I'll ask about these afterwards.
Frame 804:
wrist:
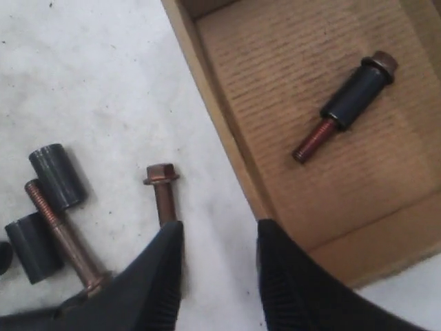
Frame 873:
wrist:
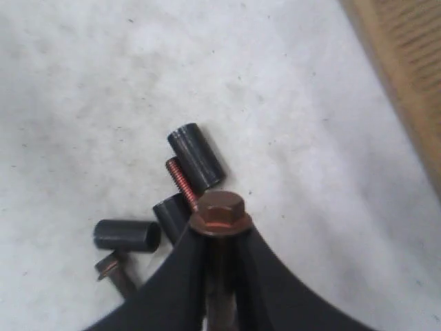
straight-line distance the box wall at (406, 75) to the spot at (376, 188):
62 mm
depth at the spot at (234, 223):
103 mm
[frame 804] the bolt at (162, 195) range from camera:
185 mm
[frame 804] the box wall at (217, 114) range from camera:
158 mm
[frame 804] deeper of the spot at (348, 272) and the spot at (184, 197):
The spot at (184, 197)
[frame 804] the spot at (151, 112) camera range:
197 mm
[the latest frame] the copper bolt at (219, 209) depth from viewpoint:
102 mm
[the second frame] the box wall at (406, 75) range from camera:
179 mm
